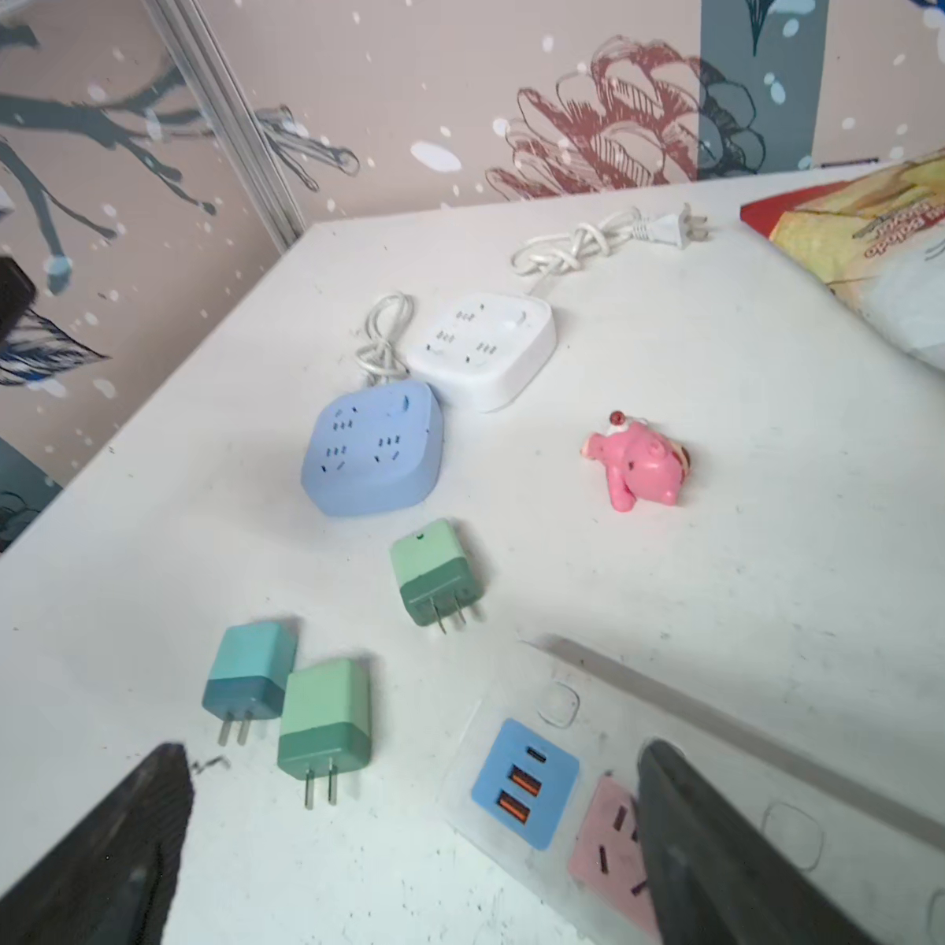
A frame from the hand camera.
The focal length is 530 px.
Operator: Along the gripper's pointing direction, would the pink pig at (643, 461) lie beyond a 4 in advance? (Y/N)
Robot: Y
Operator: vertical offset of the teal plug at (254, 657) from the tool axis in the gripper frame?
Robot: In the gripper's frame, the vertical correction needed to align with the teal plug at (254, 657) is 5.5 in down.
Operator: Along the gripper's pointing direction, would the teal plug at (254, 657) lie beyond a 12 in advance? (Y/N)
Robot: N
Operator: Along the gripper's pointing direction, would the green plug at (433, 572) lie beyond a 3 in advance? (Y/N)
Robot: Y
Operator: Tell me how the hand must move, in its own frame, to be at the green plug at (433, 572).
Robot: In the end effector's own frame, reaching the green plug at (433, 572) takes a move of 0.6 in right, 3.7 in down and 6.9 in forward.
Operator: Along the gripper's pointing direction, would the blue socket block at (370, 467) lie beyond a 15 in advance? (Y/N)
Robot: N
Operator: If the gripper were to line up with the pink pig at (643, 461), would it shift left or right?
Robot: To bring the tool in line with the pink pig at (643, 461), nudge it right.
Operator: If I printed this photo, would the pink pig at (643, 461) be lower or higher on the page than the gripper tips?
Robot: In the photo, the pink pig at (643, 461) appears higher than the gripper tips.
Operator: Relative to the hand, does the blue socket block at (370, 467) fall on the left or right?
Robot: Relative to my fingers, the blue socket block at (370, 467) is on my left.
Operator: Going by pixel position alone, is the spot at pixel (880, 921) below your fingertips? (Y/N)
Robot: Y.
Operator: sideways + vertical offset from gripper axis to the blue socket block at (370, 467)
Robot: In gripper coordinates, pointing the fingers straight at the blue socket block at (370, 467) calls for a shift of 1.0 in left and 3.0 in down.
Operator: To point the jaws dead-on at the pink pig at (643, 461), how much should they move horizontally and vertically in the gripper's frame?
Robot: The alignment correction needed for the pink pig at (643, 461) in the gripper's frame is 5.0 in right and 1.5 in down.
